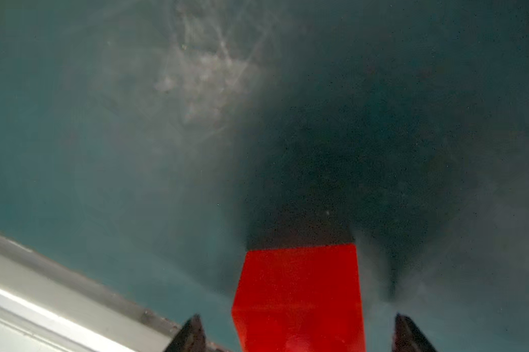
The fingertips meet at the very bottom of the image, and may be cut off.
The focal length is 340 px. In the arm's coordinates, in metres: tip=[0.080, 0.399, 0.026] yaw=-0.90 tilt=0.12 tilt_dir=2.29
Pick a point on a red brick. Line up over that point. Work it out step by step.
Red brick: at (300, 294)
Going straight down, the gripper lands at: (288, 341)
Gap right in the picture ≈ 0.003 m
Gap up in the picture ≈ 0.021 m
Picture right, in the arm's axes = (cos(yaw), sin(yaw)) = (cos(-0.90), sin(-0.90)) = (0.622, -0.783)
Picture up, in the arm's axes = (-sin(yaw), cos(yaw)) = (0.783, 0.622)
Move = gap right · picture right + gap up · picture up = 0.003 · (0.622, -0.783) + 0.021 · (0.783, 0.622) = (0.018, 0.011) m
Target = tip + move = (0.080, 0.399) + (0.018, 0.011) = (0.098, 0.410) m
Distance to move = √(0.018² + 0.011²) = 0.021 m
Lined up before the move (within 0.02 m)? 0.021 ≥ 0.02, so no
